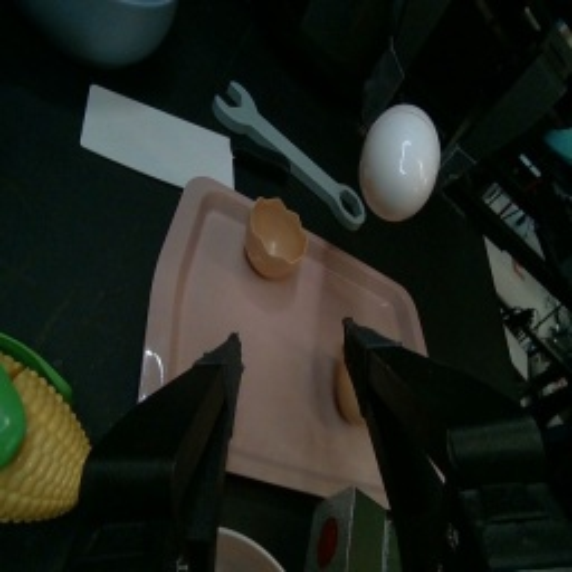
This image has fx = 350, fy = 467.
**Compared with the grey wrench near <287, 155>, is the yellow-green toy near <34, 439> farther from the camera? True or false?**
False.

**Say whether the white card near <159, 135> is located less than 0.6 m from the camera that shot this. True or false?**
True.

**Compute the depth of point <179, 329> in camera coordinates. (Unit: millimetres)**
203 mm.

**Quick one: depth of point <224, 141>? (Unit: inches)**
11.5 in.

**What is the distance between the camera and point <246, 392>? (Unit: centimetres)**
20.9 cm.

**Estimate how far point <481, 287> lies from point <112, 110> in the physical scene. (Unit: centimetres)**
42.0 cm.

